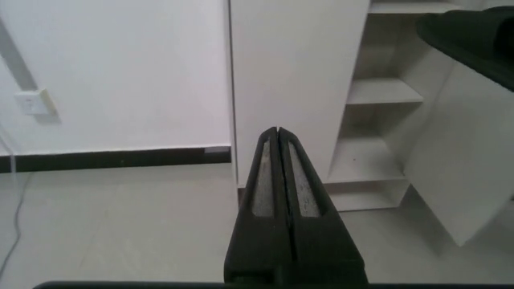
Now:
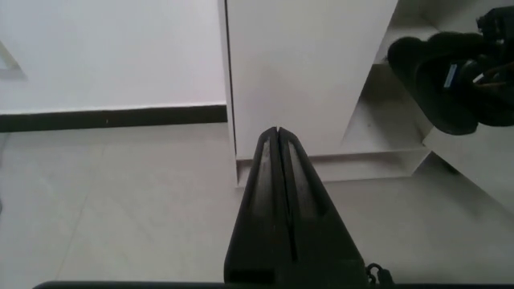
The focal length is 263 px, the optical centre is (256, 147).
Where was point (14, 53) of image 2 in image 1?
[55, 102]
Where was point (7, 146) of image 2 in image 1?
[31, 183]
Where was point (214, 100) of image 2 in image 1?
[219, 142]
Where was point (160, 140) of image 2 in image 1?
[169, 177]
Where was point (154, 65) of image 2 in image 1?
[169, 111]
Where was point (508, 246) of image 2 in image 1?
[495, 267]
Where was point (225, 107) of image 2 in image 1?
[229, 147]
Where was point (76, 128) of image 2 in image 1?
[95, 167]
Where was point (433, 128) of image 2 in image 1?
[408, 158]
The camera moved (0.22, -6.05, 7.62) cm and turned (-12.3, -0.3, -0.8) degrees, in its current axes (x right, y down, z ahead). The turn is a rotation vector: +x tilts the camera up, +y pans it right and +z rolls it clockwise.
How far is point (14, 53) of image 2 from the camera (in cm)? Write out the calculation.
Same point in image 1: (55, 102)
Lens distortion: small
Corrected for the turn = (55, 102) rotated by (12.3, 0.3, 0.8) degrees = (45, 38)
Disparity in x = 45 − 14 = 31 px
Pixels from centre = 45 − 256 = -211 px
Depth = (focal length × move right − pixels from centre × move ahead) ÷ disparity = (263 × 0.22 − (-211) × 7.62) ÷ 31 = (57.86 − (-1607.82)) ÷ 31 = 1665.68 ÷ 31 = 53.7 cm
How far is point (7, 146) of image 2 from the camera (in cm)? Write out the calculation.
Same point in image 1: (31, 183)
Lens distortion: small
Corrected for the turn = (31, 183) rotated by (12.3, 0.3, 0.8) degrees = (34, 123)
Disparity in x = 34 − 7 = 27 px
Pixels from centre = 34 − 256 = -222 px
Depth = (focal length × move right − pixels from centre × move ahead) ÷ disparity = (263 × 0.22 − (-222) × 7.62) ÷ 27 = (57.86 − (-1691.64)) ÷ 27 = 1749.5 ÷ 27 = 64.8 cm
